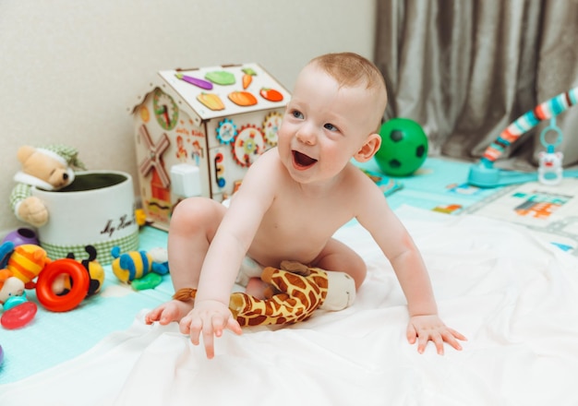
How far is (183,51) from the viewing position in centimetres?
160

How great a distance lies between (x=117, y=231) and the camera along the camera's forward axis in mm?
1205

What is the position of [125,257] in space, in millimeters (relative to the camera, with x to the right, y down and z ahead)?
(-330, 111, 1063)

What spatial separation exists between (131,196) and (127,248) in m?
0.12

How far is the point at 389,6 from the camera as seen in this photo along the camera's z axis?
223 centimetres

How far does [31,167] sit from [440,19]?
1.72m

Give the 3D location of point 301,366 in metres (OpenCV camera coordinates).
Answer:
(0.02, 0.22, 0.69)

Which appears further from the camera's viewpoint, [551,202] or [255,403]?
[551,202]

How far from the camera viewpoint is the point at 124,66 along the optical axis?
1452 mm

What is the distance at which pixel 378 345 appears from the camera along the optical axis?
2.49 ft

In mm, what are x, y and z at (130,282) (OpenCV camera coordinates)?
(-325, 164, 1081)

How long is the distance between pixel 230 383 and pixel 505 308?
46 centimetres

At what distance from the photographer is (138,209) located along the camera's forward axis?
1.47m

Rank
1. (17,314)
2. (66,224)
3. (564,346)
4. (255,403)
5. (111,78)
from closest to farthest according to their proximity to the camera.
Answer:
(255,403)
(564,346)
(17,314)
(66,224)
(111,78)

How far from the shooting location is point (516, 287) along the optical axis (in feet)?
3.05

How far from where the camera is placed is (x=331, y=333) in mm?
790

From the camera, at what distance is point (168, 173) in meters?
1.39

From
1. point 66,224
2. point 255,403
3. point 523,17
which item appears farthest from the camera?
point 523,17

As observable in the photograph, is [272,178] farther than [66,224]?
No

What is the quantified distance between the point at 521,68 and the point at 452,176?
54 cm

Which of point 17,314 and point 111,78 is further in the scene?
point 111,78

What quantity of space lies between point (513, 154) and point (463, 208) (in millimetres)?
698

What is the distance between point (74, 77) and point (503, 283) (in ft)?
3.69
